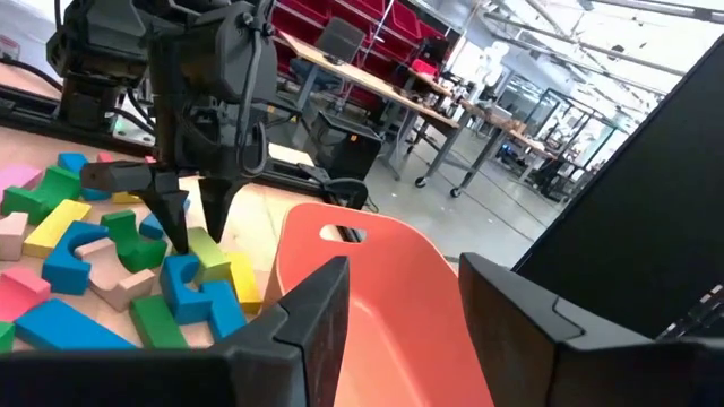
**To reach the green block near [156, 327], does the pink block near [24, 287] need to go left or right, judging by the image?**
Right

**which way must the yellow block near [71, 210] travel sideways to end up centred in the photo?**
Right

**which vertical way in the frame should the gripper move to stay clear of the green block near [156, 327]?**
Up

